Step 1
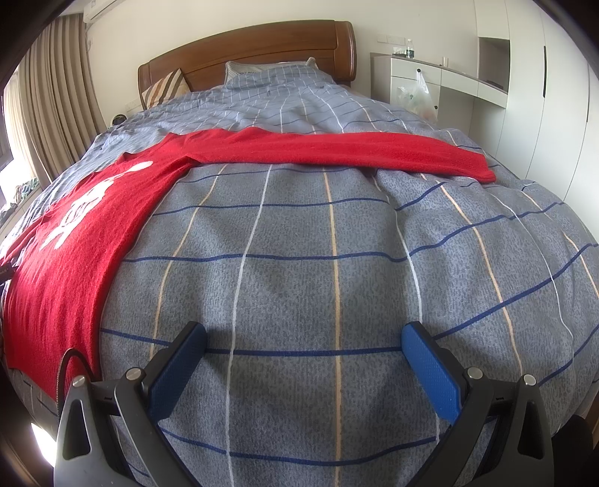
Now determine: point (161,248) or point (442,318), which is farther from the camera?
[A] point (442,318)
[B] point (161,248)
[B]
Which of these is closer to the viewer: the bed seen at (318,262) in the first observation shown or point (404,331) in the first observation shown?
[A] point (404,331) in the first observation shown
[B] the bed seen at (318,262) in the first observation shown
[A]
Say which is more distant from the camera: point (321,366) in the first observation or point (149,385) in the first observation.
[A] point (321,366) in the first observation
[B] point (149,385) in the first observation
[A]
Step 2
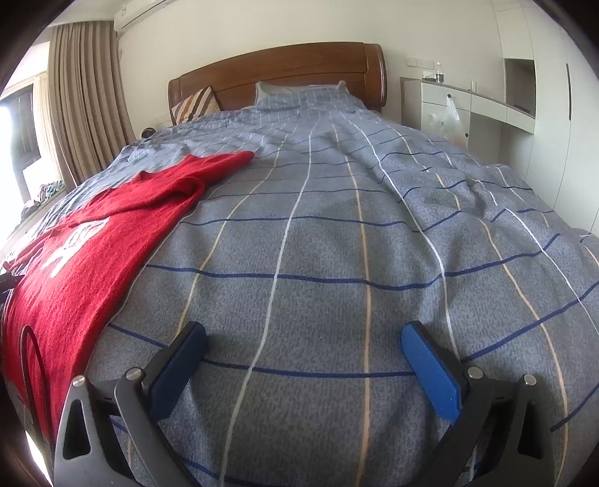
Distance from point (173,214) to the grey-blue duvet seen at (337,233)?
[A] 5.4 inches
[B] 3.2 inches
[A]
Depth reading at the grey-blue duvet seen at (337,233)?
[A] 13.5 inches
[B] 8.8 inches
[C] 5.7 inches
[C]
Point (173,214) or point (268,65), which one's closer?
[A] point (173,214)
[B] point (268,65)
[A]
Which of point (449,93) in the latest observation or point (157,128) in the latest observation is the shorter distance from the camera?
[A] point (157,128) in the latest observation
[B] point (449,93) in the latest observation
[B]
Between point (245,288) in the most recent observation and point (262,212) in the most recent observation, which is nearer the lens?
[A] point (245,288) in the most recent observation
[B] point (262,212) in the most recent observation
[A]
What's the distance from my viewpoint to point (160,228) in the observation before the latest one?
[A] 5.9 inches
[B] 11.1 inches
[A]
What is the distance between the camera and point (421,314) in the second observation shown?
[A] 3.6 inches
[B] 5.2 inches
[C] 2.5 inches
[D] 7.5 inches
[A]
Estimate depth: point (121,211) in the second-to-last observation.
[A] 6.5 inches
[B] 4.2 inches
[A]
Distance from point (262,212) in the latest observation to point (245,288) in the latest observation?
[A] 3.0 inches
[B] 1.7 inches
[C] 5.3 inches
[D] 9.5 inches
[A]
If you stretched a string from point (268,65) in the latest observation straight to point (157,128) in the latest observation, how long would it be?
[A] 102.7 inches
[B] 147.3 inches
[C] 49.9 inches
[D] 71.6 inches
[C]
